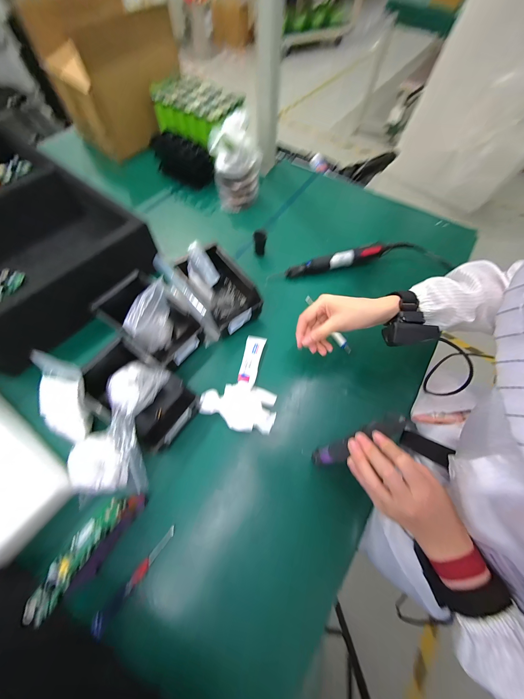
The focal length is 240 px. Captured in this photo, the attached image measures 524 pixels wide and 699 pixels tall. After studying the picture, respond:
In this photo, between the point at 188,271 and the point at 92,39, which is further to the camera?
the point at 92,39

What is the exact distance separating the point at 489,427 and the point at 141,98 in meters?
1.059

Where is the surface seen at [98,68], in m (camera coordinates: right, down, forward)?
(-0.398, -0.686, 0.584)

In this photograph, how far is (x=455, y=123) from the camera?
4.744 feet

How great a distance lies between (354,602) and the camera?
86.5 centimetres

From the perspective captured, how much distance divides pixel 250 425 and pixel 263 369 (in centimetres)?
11.2

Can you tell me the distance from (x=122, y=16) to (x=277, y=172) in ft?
1.637

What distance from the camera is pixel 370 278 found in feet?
1.830

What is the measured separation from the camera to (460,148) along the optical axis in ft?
5.052

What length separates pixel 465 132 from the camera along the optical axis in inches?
58.45

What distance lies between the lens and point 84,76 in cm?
58.6

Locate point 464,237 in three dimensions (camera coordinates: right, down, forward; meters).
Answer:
(0.541, -0.299, 0.639)

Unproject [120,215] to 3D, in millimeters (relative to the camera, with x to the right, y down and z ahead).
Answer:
(-273, -258, 463)

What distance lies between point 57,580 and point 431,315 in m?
0.556

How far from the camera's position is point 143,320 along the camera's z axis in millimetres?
390

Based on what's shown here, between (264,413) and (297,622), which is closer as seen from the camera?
(264,413)

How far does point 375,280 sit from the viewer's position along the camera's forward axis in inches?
21.90

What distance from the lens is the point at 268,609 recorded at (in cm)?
101.2

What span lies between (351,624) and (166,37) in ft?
6.114

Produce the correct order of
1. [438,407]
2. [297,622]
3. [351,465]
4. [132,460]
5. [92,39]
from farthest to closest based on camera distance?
[297,622] > [92,39] > [438,407] > [132,460] > [351,465]

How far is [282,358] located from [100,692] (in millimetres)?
528

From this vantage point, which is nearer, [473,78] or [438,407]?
[438,407]

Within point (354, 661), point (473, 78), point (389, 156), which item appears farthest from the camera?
point (473, 78)
